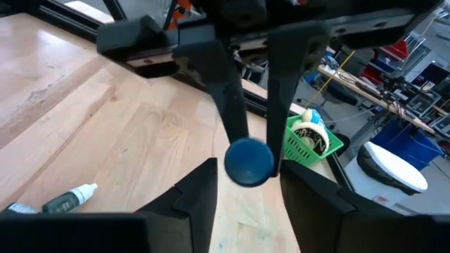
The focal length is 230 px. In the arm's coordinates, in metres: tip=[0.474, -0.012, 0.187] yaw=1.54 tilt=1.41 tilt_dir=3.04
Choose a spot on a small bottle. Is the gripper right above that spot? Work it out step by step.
Small bottle: at (17, 208)
Spot straight below the gripper: (248, 166)
Gap right in the image ≈ -0.131 m
Gap up in the image ≈ 0.044 m (measured parallel to the ground, though from here the point appears below the landing spot)
Image right, in the arm's axes = (cos(yaw), sin(yaw)) = (cos(1.54), sin(1.54)) = (0.031, 1.000)
Image up, in the arm's axes = (-sin(yaw), cos(yaw)) = (-1.000, 0.031)
Move = gap right * image right + gap up * image up = -0.131 * (0.031, 1.000) + 0.044 * (-1.000, 0.031) = (-0.048, -0.130) m
Target = tip + move = (0.474, -0.012) + (-0.048, -0.130) = (0.426, -0.142) m
Distance to move = sqrt((-0.048)^2 + (-0.130)^2) = 0.139 m
Lined up (within 0.02 m)? 0.139 >= 0.02, so no
